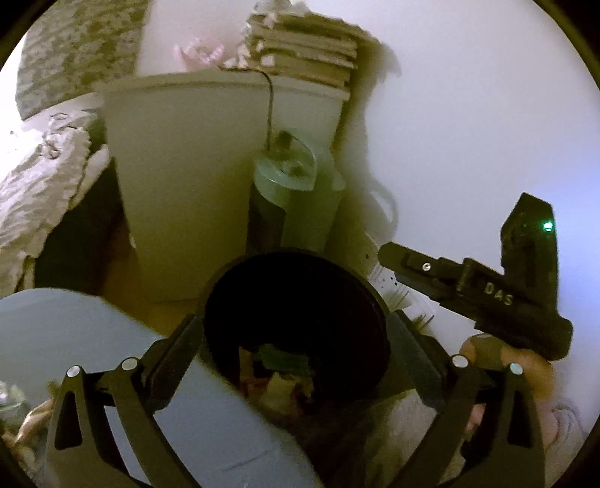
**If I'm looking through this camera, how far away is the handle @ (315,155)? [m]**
0.373 metres

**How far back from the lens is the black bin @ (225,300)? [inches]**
13.2 inches

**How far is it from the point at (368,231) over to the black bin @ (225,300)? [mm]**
378 millimetres

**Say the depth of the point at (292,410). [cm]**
36.1 centimetres

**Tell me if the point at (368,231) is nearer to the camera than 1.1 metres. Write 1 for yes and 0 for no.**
1

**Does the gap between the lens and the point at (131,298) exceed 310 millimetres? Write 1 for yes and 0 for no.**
1

